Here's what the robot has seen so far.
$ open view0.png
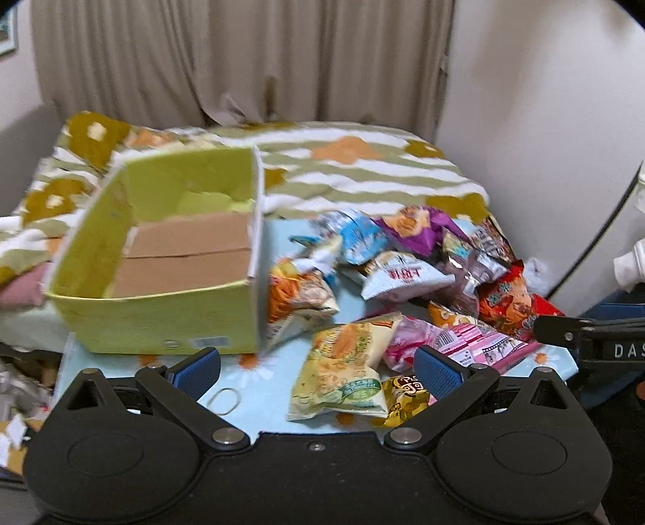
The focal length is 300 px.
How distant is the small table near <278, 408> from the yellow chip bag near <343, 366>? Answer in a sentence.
My estimate is 9.1 cm.
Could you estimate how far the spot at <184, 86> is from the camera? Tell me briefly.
Roughly 114.2 cm from the viewpoint.
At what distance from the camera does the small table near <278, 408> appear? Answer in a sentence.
The small table near <278, 408> sits about 30.5 cm away.
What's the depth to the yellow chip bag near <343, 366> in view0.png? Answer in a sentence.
It's 28.4 cm away.
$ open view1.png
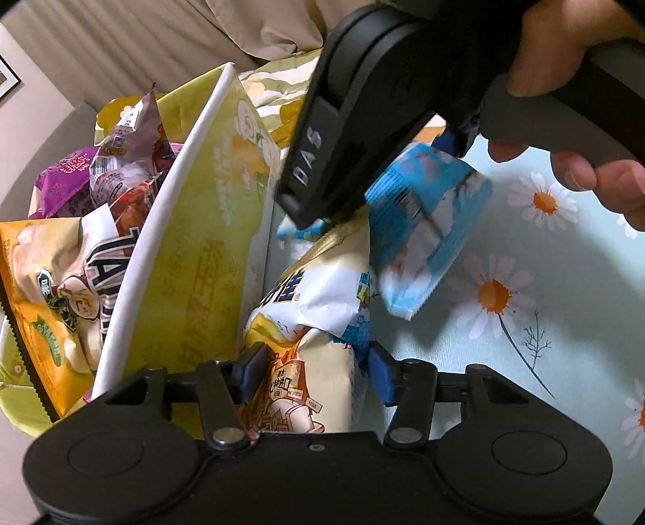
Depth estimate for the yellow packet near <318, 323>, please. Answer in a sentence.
The camera is 12.1 cm from the yellow packet near <318, 323>.
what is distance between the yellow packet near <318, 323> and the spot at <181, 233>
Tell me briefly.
Somewhere around 7.4 cm.
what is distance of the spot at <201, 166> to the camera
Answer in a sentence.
It's roughly 14.4 cm from the lens.
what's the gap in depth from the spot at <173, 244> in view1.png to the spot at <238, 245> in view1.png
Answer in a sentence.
It's 6.3 cm deeper.
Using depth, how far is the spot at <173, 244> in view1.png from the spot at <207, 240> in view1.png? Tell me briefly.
Roughly 2.9 cm.
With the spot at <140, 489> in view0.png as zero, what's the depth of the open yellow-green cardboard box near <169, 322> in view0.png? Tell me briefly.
23.3 cm behind.
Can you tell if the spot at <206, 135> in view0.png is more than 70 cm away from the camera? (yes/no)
Yes.
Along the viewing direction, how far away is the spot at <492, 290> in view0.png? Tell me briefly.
Estimated at 38.3 cm.
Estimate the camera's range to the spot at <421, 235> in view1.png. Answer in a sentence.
I'd say 12.6 cm.
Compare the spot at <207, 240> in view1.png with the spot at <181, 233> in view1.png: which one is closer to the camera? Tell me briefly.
The spot at <181, 233> in view1.png.
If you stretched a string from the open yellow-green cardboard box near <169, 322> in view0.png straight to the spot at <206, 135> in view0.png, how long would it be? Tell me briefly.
Close to 111.5 cm.
